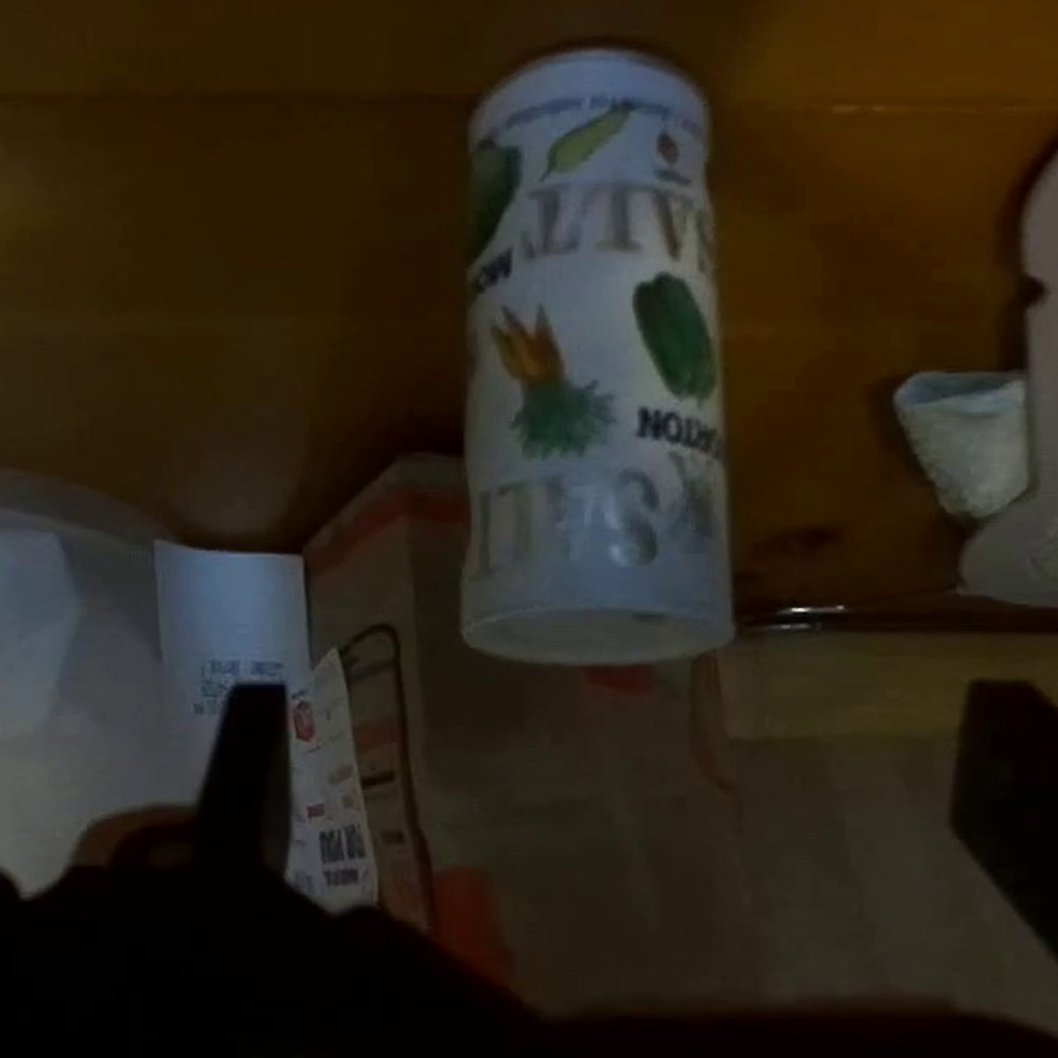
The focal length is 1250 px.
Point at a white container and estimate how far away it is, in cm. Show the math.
Pixel: (595, 431)
Opposite edges: (471, 356), (719, 356)
Apparent size = 719 − 471 = 248 px
Real size ≈ 3.8 cm
Distance = focal length × real size ÷ apparent size = 1250 × 3.8 ÷ 248 = 19.2 cm
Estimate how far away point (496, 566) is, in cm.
18.8
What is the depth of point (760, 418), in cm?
32.1
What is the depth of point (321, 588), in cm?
37.7
